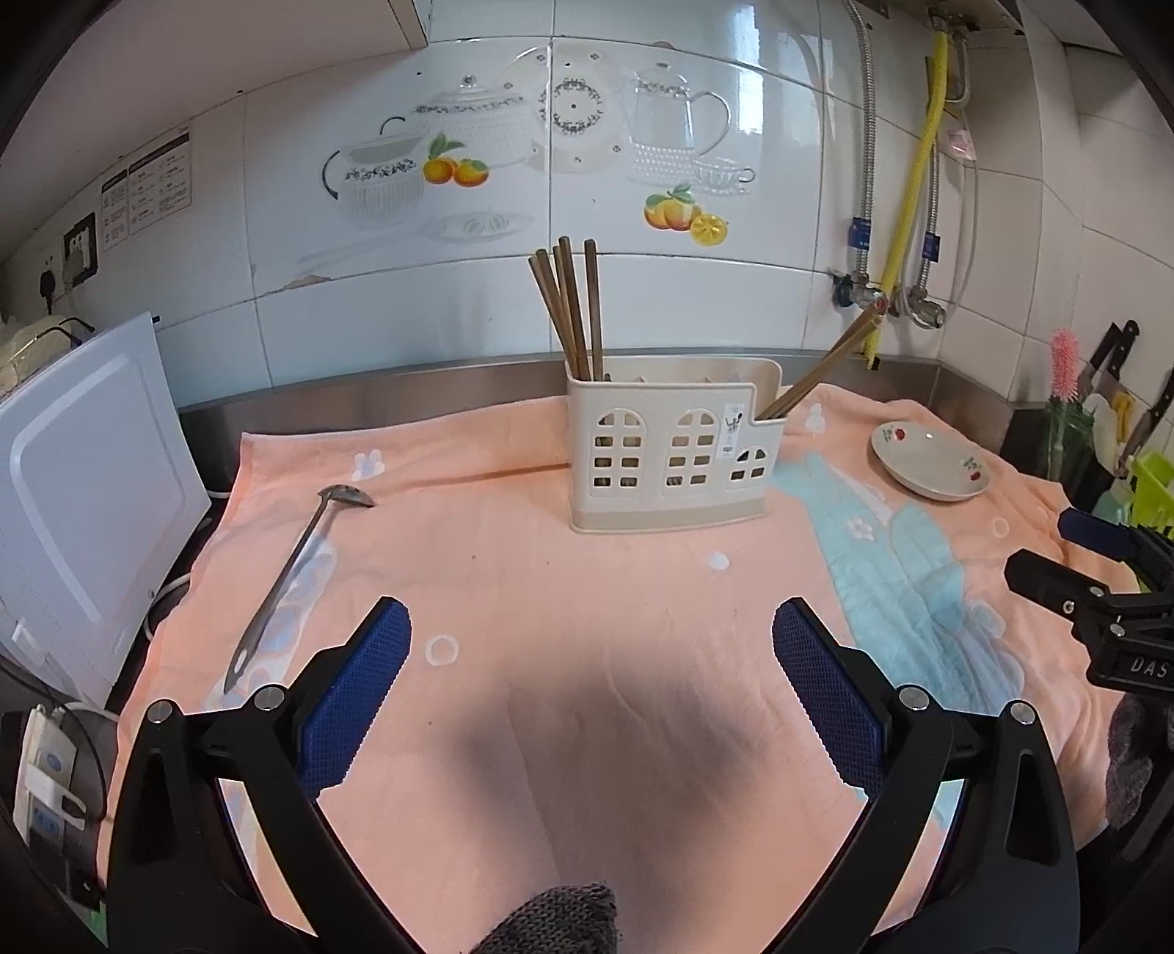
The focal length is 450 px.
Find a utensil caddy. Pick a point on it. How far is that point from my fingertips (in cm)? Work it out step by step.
Where the fingertips would meet: at (590, 592), depth: about 13.1 cm
Utensil caddy: at (670, 448), depth: about 36.1 cm
Forward = object depth - fingertip depth = 36.1 - 13.1 = 23.0 cm
Right of the fingertips: about 6.4 cm
Down from the fingertips: about -5.6 cm
Distance = sqrt(forward^2 + right^2 + down^2) = sqrt(23.0^2 + 6.4^2 + (-5.6)^2) = 24.5 cm
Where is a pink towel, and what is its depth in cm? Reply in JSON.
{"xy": [593, 710], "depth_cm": 25.4}
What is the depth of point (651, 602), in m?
0.33
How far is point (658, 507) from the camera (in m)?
0.39
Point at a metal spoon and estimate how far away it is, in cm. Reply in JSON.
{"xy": [348, 494], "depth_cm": 38.7}
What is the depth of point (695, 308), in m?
0.48
